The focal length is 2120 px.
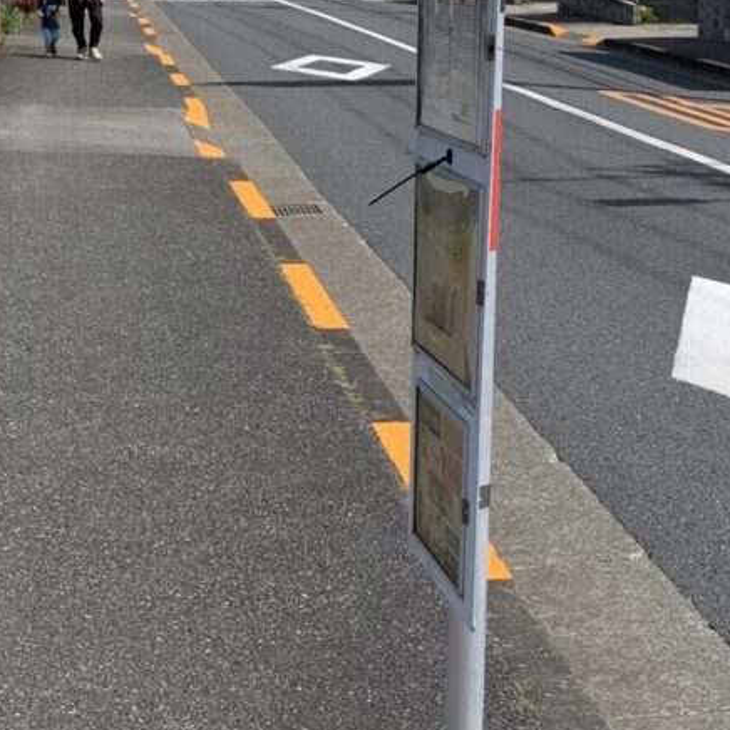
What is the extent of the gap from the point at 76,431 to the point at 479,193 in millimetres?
4512

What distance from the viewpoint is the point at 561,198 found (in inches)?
584

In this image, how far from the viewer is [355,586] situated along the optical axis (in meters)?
6.08

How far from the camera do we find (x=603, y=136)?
19.4 meters

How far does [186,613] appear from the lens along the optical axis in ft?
19.2

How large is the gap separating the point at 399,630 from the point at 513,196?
31.3 feet

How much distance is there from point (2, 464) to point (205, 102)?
1433 centimetres

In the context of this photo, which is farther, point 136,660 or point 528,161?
point 528,161

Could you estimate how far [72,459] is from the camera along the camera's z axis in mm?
7313

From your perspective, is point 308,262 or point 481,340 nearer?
point 481,340

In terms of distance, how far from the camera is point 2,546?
638 cm

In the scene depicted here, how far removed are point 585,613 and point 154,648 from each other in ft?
4.27

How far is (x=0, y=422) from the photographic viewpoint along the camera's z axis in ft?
25.5

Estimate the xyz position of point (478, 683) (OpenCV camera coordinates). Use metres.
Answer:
(0.19, 0.54, 3.60)

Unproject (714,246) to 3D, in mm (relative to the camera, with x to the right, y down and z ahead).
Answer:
(2094, -708, 12666)

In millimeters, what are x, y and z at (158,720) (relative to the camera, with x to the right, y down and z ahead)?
(-490, 844, 5084)

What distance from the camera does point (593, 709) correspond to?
529 centimetres

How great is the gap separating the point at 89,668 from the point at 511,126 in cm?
1509

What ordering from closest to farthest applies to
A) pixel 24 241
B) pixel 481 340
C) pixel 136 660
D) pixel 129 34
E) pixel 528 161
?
pixel 481 340, pixel 136 660, pixel 24 241, pixel 528 161, pixel 129 34

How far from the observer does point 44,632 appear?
223 inches

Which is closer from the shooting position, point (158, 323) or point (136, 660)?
point (136, 660)

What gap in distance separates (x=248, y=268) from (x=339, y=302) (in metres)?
0.70

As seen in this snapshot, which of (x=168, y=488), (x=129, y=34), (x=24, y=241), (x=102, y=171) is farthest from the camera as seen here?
(x=129, y=34)
